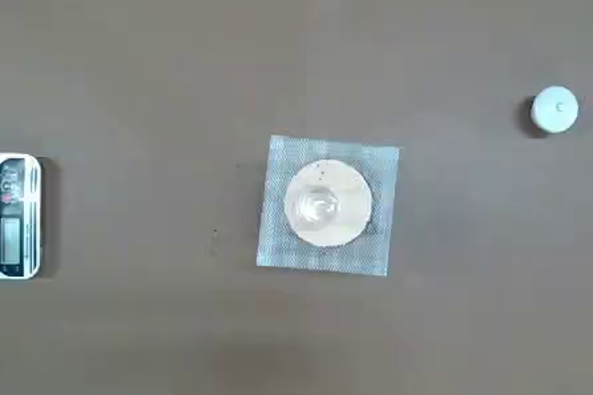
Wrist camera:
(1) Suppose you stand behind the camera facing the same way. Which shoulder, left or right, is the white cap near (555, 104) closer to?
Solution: right
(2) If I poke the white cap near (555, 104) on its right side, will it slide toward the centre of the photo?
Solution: yes
